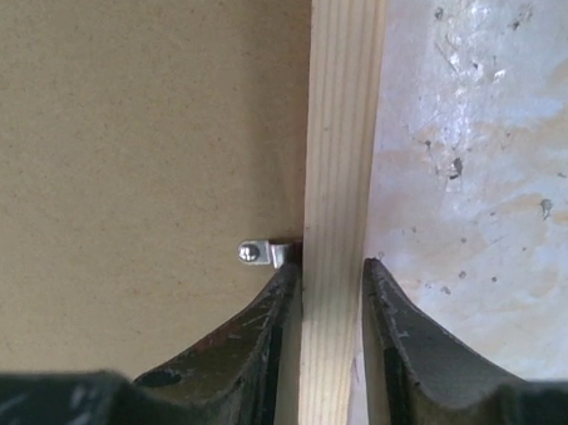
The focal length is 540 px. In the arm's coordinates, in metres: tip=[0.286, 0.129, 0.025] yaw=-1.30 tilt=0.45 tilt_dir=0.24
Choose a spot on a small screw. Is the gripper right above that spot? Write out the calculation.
Small screw: pixel (246, 251)
Going straight down, the gripper lands at: (333, 270)
Error right in the image ≈ -0.026 m
Error up in the image ≈ 0.000 m
Image right, in the arm's axes = (cos(yaw), sin(yaw)) = (cos(-1.30), sin(-1.30)) = (0.267, -0.964)
Image up, in the arm's axes = (-sin(yaw), cos(yaw)) = (0.964, 0.267)
Move = error right * image right + error up * image up = -0.026 * (0.267, -0.964) + 0.000 * (0.964, 0.267) = (-0.007, 0.025) m
Target = tip + move = (0.286, 0.129) + (-0.007, 0.025) = (0.279, 0.154) m
Distance to move = sqrt((-0.007)^2 + 0.025^2) = 0.026 m
Lined up (within 0.02 m)? 0.026 >= 0.02, so no
